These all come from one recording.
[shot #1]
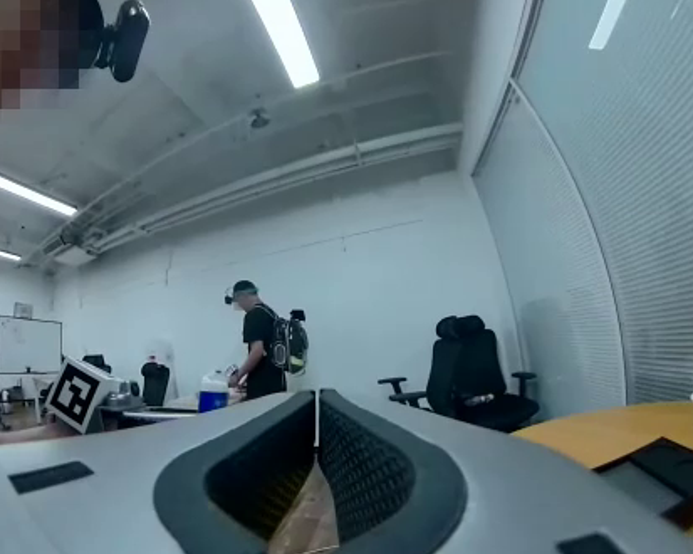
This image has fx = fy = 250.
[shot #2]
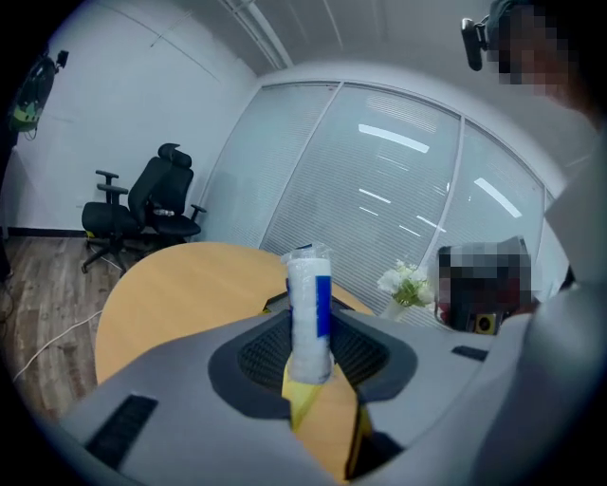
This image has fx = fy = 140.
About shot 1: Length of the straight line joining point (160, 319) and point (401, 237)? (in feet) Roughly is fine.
It comes to 10 feet.

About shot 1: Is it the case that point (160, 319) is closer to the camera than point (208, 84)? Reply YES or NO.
NO

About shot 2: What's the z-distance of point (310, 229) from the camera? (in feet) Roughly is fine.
About 3 feet from the camera.

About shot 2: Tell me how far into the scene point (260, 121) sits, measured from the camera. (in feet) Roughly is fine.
Somewhere near 4 feet.

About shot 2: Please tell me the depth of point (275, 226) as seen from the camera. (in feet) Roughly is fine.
It's about 4 feet away.

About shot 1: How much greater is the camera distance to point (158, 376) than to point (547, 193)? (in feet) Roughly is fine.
I'd say 3 feet.

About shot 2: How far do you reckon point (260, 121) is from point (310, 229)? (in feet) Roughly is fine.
Close to 4 feet.

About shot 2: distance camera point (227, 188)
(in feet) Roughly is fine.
The depth is 4 feet.

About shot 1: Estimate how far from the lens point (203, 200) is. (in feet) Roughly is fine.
I'd say 8 feet.

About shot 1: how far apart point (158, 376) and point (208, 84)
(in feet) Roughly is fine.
Best guess: 10 feet.

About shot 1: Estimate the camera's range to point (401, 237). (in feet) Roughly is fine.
Estimated at 8 feet.

